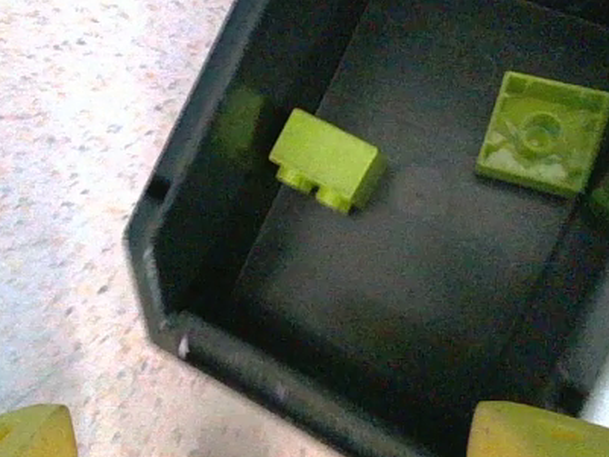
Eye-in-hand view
### What depth would a depth sensor at the camera report for the spot at 599,275?
138 millimetres.

### What depth would a depth sensor at the camera report for the spot at 600,441?
78 millimetres.

### What depth would a depth sensor at the camera report for the spot at 99,271?
252 millimetres.

